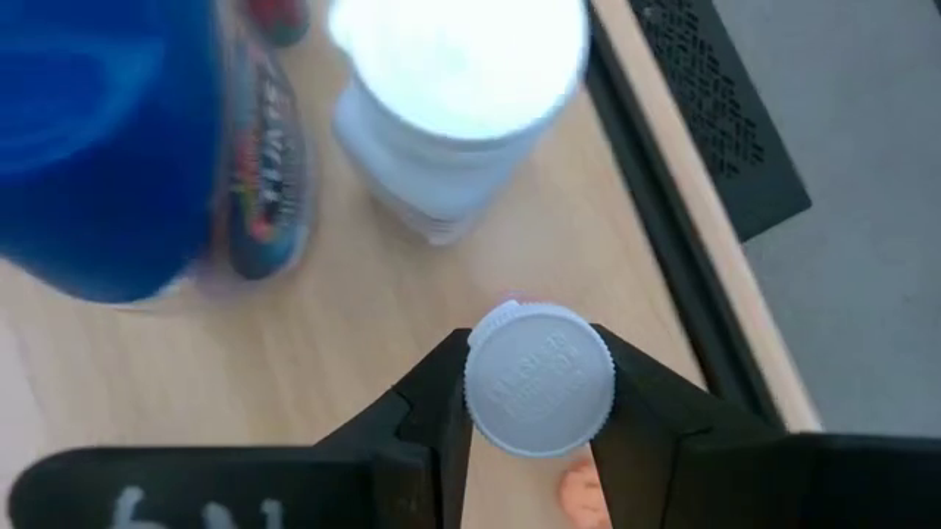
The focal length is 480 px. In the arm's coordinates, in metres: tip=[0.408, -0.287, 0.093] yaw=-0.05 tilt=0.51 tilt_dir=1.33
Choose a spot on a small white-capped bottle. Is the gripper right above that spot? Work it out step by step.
Small white-capped bottle: pixel (537, 376)
Where the gripper would land: (520, 347)
Gap right in the image ≈ -0.003 m
Gap up in the image ≈ -0.005 m
Image right, in the arm's axes = (cos(yaw), sin(yaw)) = (cos(-0.05), sin(-0.05)) = (0.999, -0.050)
Image up, in the arm's axes = (-sin(yaw), cos(yaw)) = (0.050, 0.999)
Move = gap right × image right + gap up × image up = -0.003 × (0.999, -0.050) + (-0.005) × (0.050, 0.999) = (-0.003, -0.005) m
Target = tip + move = (0.408, -0.287) + (-0.003, -0.005) = (0.405, -0.292) m
Distance to move = √((-0.003)² + (-0.005)²) = 0.006 m
Lined up (within 0.02 m)? 0.006 < 0.02, so yes
